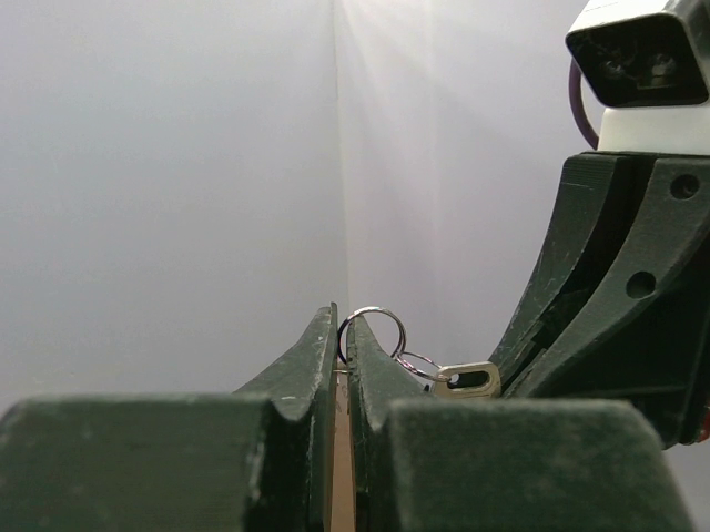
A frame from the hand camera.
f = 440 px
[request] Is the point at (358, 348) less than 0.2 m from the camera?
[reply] Yes
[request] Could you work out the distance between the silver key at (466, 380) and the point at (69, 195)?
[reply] 0.632 m
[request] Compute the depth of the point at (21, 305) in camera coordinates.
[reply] 0.555 m
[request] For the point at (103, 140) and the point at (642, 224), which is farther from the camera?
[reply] The point at (103, 140)
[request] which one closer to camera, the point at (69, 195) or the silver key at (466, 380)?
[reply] The silver key at (466, 380)
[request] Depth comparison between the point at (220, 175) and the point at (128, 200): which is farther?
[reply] The point at (220, 175)
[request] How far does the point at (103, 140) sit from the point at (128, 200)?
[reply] 0.090 m
